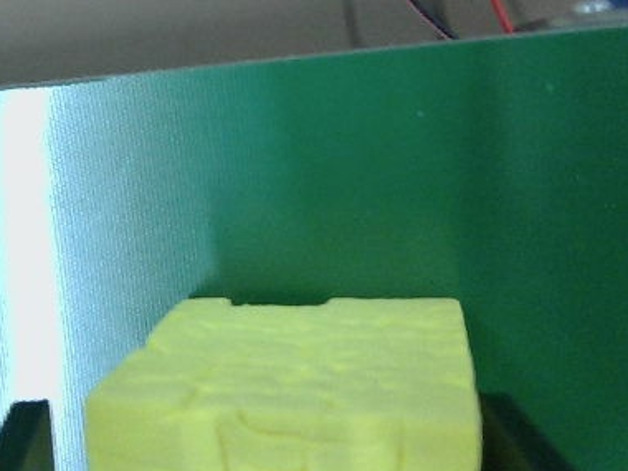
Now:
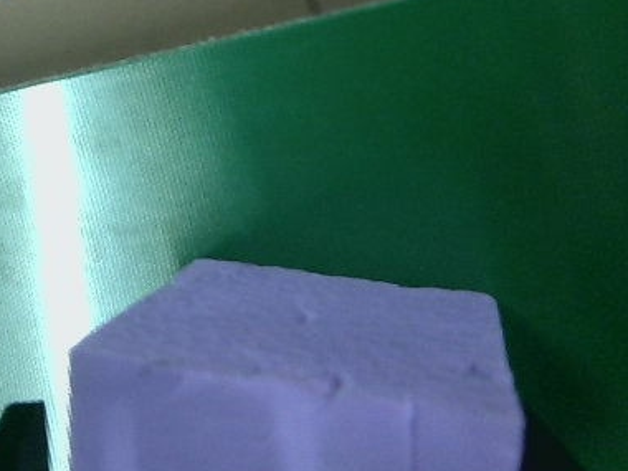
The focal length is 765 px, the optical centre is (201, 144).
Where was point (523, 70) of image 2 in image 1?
[569, 119]
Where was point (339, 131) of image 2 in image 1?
[390, 156]
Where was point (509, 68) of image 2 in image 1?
[557, 116]
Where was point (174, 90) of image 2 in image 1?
[234, 99]
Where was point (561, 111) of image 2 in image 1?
[599, 161]
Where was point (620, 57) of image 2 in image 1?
out of view
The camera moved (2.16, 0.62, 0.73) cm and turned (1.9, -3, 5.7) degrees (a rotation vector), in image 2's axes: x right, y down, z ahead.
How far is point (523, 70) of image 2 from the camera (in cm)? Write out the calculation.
Same point in image 1: (569, 119)
Lens distortion: small
Corrected for the turn = (569, 119) rotated by (-1.9, 3, -5.7) degrees = (616, 105)
Disparity in x = 616 - 523 = 93 px
Pixels from centre = 616 - 201 = 415 px
Depth = (focal length * move right - pixels from centre * move ahead) / disparity = (765 * 2.16 - 415 * 0.73) / 93 = (1652.4 - 302.95) / 93 = 1349.45 / 93 = 14.5 cm
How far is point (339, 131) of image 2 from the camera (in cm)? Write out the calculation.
Same point in image 1: (390, 156)
Lens distortion: small
Corrected for the turn = (390, 156) rotated by (-1.9, 3, -5.7) degrees = (435, 161)
Disparity in x = 435 - 339 = 96 px
Pixels from centre = 435 - 201 = 234 px
Depth = (focal length * move right - pixels from centre * move ahead) / disparity = (765 * 2.16 - 234 * 0.73) / 96 = (1652.4 - 170.82) / 96 = 1481.58 / 96 = 15.4 cm
